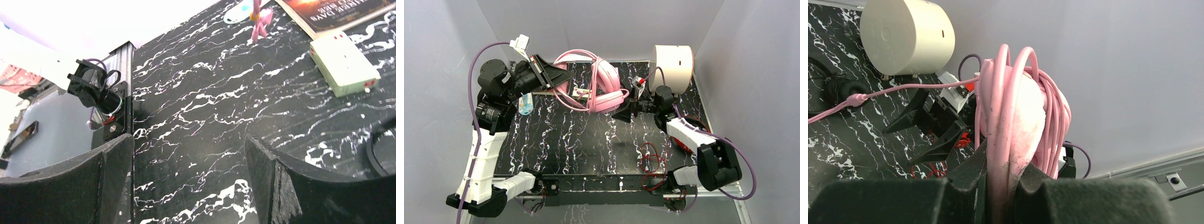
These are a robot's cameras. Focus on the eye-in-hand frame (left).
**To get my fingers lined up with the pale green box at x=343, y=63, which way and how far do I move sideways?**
Right by 9.5 inches

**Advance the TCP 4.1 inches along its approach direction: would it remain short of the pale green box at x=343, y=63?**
Yes

